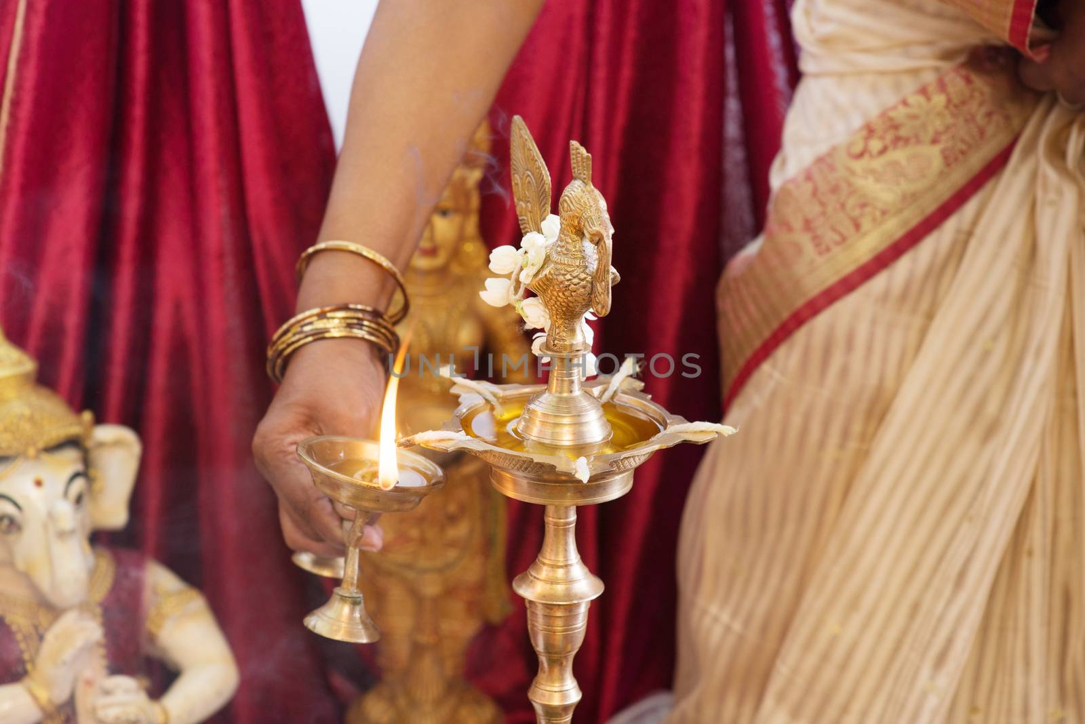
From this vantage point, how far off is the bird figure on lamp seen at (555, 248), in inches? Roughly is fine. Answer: Approx. 25 inches.
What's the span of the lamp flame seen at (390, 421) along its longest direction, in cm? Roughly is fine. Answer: Approx. 7 centimeters.
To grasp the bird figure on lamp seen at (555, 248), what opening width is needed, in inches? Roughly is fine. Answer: Approx. 2 inches.
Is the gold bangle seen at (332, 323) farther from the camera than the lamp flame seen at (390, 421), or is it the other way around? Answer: The gold bangle.
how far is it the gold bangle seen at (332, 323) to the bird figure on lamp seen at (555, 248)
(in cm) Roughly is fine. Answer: Approx. 26 centimeters.
